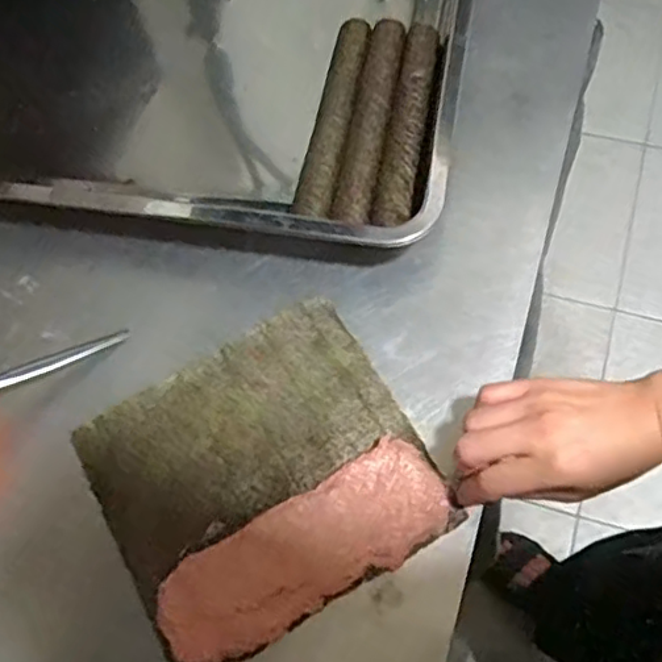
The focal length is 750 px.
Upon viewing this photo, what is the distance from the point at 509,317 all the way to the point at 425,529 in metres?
0.16

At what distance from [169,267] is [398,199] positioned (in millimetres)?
180

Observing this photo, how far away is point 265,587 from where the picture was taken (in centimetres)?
44.9

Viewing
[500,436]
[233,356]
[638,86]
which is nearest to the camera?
[500,436]

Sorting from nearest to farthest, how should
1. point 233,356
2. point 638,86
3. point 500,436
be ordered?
1. point 500,436
2. point 233,356
3. point 638,86

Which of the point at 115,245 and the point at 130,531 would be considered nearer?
the point at 130,531

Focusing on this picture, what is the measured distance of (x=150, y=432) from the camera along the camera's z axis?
504 mm

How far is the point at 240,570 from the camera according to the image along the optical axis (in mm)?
452

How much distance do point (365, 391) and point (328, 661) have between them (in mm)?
168

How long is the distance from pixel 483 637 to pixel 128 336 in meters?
0.87

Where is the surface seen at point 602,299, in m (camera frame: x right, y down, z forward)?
(0.512, -0.060, 1.401)

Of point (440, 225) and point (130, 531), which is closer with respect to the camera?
point (130, 531)

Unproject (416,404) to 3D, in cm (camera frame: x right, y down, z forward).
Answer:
(5.7, 4.9, 50.1)

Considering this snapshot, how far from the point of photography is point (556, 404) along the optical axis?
0.43 metres

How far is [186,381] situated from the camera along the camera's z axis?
0.52 meters

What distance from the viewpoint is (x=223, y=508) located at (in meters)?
0.48

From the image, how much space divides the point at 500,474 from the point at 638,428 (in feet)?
0.27

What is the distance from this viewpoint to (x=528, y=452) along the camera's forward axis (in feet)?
1.37

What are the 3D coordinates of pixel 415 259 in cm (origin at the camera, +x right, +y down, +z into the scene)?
(6.2, -5.3, 54.9)

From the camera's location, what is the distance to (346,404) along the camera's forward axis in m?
0.50

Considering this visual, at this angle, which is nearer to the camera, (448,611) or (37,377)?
(448,611)

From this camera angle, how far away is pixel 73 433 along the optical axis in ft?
1.66

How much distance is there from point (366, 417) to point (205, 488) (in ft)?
0.38
